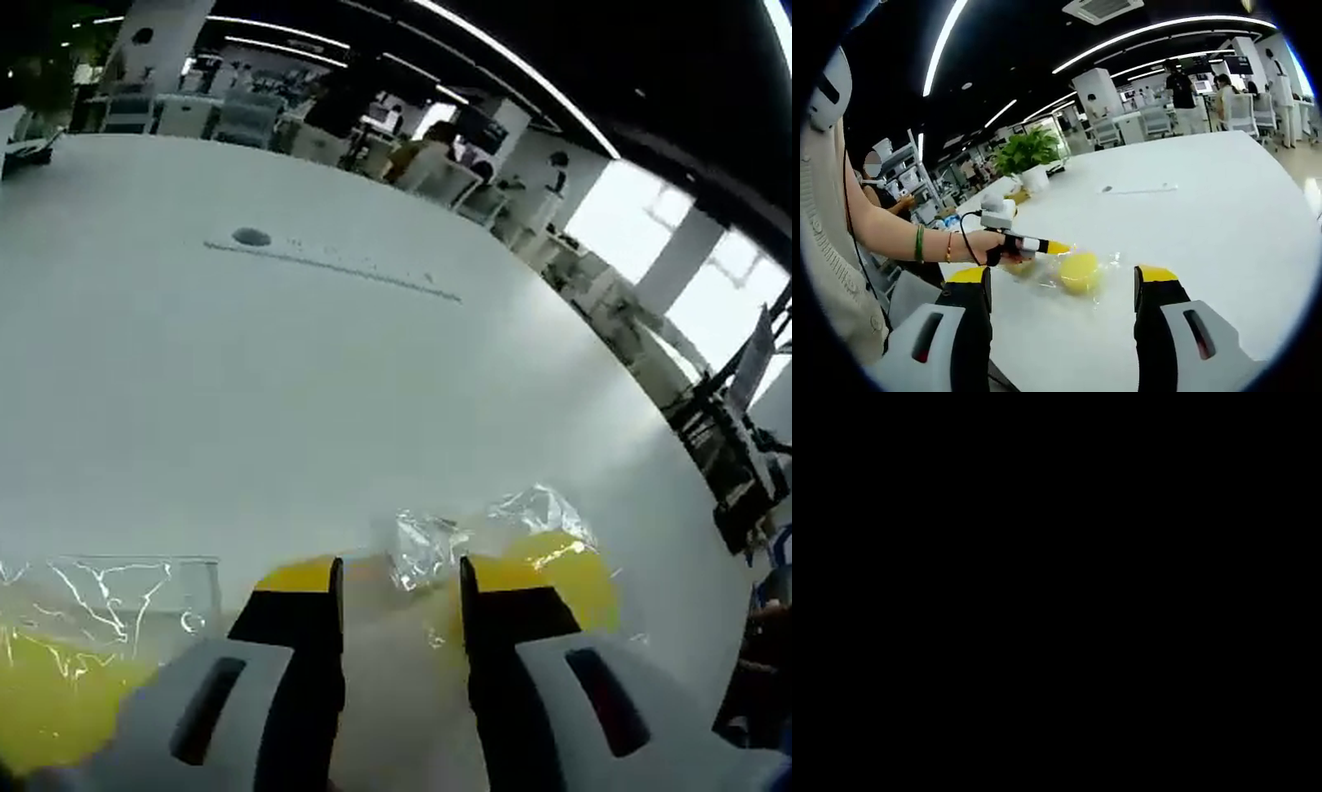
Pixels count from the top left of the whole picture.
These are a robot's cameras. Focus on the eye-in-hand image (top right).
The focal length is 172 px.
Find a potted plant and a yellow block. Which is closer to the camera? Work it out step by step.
Potted plant: pixel (1028, 156), depth: about 84.0 cm
Yellow block: pixel (1079, 272), depth: about 27.8 cm
Compare the depths: 27.8 < 84.0
Closer: yellow block
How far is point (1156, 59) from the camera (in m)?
3.882
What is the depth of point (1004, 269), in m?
0.419
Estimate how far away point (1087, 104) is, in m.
5.042
